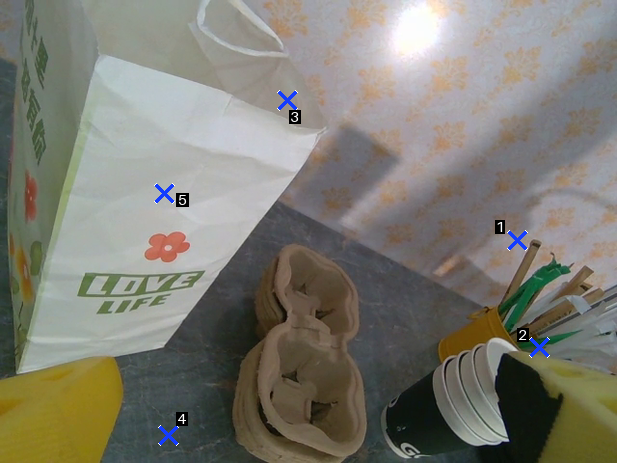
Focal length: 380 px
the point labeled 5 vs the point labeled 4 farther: The point labeled 4
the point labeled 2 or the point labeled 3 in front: The point labeled 3
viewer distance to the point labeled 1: 70.7 cm
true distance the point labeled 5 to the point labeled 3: 8.7 cm
